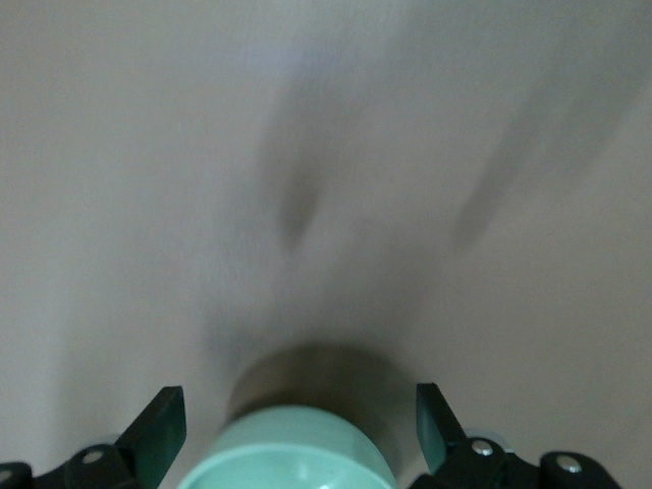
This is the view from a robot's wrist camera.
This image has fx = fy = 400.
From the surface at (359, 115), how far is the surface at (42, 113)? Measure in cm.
~15.6 cm

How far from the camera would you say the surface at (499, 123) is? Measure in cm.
~18.5 cm

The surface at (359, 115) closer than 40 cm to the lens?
yes

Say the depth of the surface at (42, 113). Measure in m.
~0.193 m

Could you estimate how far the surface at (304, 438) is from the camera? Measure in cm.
~19.2 cm

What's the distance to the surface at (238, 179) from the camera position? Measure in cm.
~20.1 cm

